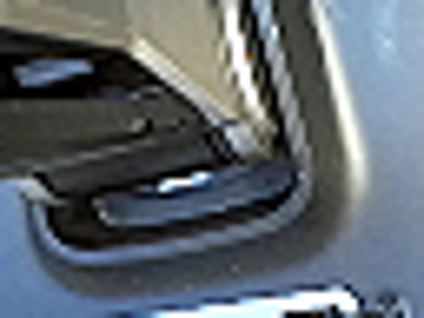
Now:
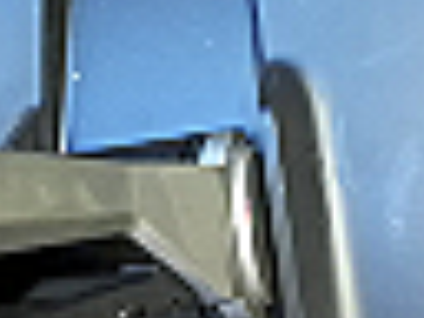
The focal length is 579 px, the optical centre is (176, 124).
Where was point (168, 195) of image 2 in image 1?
[163, 14]
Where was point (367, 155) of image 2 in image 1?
out of view
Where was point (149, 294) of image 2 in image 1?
[156, 109]
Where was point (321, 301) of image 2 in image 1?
[322, 129]
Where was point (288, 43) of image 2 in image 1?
out of view
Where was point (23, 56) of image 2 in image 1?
out of view
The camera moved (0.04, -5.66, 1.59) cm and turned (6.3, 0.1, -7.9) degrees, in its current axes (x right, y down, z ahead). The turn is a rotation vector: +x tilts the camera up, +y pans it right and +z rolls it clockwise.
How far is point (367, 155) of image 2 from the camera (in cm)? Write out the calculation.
In image 1: out of view, so can't triangulate
Estimated depth ≈ 39.8 cm
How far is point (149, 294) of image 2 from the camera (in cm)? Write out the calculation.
In image 1: (156, 109)
Lens distortion: small
With the camera's turn undone = (156, 109) rotated by (-6.3, -0.1, 7.9) degrees = (153, 170)
Disparity in y = 170 - 294 = -124 px
Pixels from centre = 170 - 124 = 46 px
Depth = (focal length * move down - pixels from centre * move ahead) / disparity = (579 * (-5.66) - 46 * 1.59) / (-124) = (-3277.14 - 73.14) / (-124) = -3350.28 / (-124) = 27.0 cm
